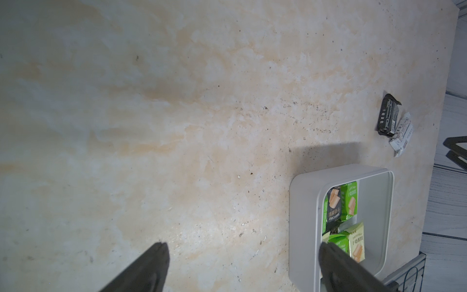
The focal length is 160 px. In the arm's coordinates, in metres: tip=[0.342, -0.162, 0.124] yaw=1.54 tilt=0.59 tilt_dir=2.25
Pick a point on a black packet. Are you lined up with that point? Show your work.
Black packet: at (390, 108)
Going straight down, the gripper lands at: (193, 186)
Gap right in the image: about 0.397 m
Gap up in the image: about 0.104 m
Image right, in the arm's axes = (cos(yaw), sin(yaw)) = (cos(1.54), sin(1.54)) = (0.031, 1.000)
Image up, in the arm's axes = (-sin(yaw), cos(yaw)) = (-1.000, 0.031)
Move = gap right * image right + gap up * image up = 0.397 * (0.031, 1.000) + 0.104 * (-1.000, 0.031) = (-0.092, 0.400) m
New position = tip + move = (0.342, -0.162) + (-0.092, 0.400) = (0.250, 0.238) m
Distance to move = sqrt((-0.092)^2 + 0.400^2) = 0.410 m
Lined up (within 0.02 m)? 0.410 >= 0.02, so no
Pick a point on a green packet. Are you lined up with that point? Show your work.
Green packet: at (349, 198)
Going straight down, the gripper lands at: (193, 186)
Gap right in the image: about 0.267 m
Gap up in the image: about -0.050 m
Image right, in the arm's axes = (cos(yaw), sin(yaw)) = (cos(1.54), sin(1.54)) = (0.031, 1.000)
Image up, in the arm's axes = (-sin(yaw), cos(yaw)) = (-1.000, 0.031)
Move = gap right * image right + gap up * image up = 0.267 * (0.031, 1.000) + (-0.050) * (-1.000, 0.031) = (0.058, 0.265) m
New position = tip + move = (0.342, -0.162) + (0.058, 0.265) = (0.400, 0.103) m
Distance to move = sqrt(0.058^2 + 0.265^2) = 0.271 m
Lined up (within 0.02 m)? 0.271 >= 0.02, so no
